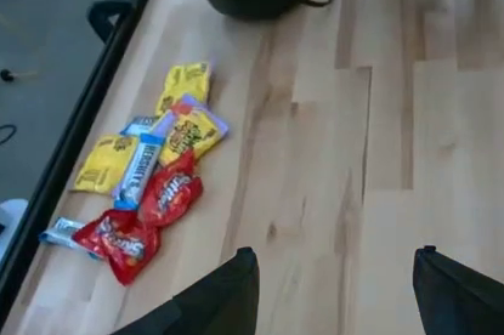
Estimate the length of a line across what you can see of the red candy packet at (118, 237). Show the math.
True size ≈ 6.7 cm
Edges: (97, 218), (146, 263)
Apparent size = √((146 - 97)² + (263 - 218)²) = 67 px
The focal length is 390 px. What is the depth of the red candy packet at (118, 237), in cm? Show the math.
Distance = focal length · true size / apparent size = 390 · 6.7 / 67 = 39.0 cm
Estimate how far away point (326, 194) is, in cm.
37.2
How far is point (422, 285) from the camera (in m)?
0.101
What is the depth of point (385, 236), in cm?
33.9
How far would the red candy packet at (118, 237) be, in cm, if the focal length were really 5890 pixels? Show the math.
Distance = focal length · true size / apparent size = 5890 · 6.7 / 67 = 589.0 cm
